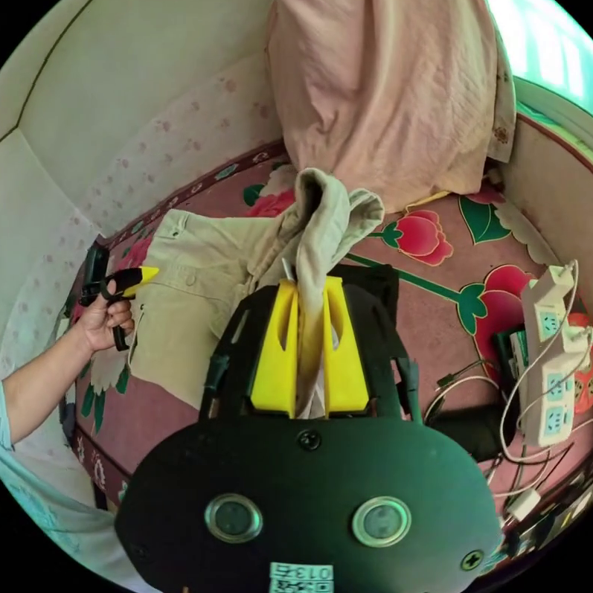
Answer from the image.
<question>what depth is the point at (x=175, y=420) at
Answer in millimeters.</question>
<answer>The camera is 476 mm from the point at (x=175, y=420).</answer>
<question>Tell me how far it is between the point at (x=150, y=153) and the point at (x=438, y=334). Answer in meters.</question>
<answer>Roughly 2.137 m.</answer>
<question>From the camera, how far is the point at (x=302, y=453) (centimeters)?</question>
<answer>Depth: 4.5 cm.</answer>
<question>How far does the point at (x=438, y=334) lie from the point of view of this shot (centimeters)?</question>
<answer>The depth is 36.3 cm.</answer>
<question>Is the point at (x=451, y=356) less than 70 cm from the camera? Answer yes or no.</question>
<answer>Yes.</answer>
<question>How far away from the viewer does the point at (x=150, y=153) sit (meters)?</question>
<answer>1.231 m, roughly.</answer>
